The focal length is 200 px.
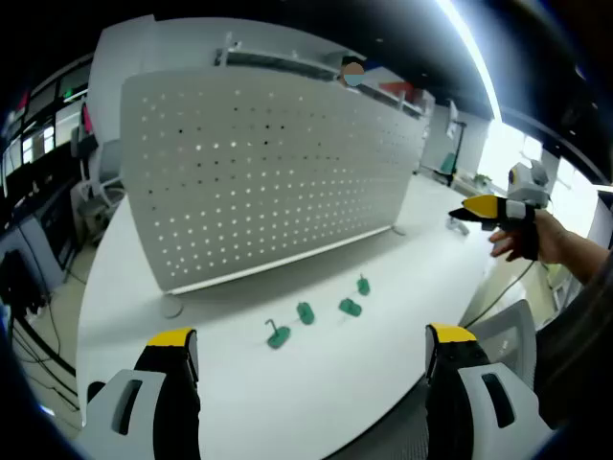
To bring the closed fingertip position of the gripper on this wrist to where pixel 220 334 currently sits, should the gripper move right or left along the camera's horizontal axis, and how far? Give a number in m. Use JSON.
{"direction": "left", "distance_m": 0.140}

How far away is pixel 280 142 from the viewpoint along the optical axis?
0.298 m

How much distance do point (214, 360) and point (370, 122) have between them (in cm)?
52.7

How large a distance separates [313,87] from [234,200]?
0.228 m

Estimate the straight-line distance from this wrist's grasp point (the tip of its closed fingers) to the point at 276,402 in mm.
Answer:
194

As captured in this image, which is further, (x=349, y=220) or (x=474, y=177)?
(x=474, y=177)

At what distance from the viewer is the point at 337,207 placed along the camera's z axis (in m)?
0.457

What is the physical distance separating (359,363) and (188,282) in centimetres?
33.2

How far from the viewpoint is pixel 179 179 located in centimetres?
23.6

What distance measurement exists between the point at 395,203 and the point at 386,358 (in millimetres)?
479

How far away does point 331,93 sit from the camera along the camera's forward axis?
0.294m

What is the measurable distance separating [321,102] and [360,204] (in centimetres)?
27.9

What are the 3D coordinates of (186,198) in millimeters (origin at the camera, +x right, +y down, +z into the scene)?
(-181, -52, 257)

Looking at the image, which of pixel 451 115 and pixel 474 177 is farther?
pixel 474 177

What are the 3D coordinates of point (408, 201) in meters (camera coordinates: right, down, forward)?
(0.515, -0.170, 0.962)

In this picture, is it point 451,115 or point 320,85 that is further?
point 451,115

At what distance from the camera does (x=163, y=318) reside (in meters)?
0.268

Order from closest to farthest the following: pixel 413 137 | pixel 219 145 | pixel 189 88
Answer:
1. pixel 189 88
2. pixel 219 145
3. pixel 413 137

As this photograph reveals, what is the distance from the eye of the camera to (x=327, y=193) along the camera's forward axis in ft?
1.363

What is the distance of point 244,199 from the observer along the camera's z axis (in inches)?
12.49

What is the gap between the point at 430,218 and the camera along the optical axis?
816 millimetres

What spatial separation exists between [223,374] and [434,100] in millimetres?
6175

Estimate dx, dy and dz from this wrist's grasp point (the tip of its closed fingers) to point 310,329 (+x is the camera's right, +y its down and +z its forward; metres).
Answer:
(0.005, 0.108, 0.191)

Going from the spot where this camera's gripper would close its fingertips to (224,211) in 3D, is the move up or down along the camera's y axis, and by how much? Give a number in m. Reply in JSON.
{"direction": "up", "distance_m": 0.088}

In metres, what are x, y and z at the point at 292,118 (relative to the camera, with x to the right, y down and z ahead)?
(-0.027, -0.184, 0.285)

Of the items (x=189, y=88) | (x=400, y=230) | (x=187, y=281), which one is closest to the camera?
(x=189, y=88)

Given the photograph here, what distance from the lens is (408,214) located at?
0.813m
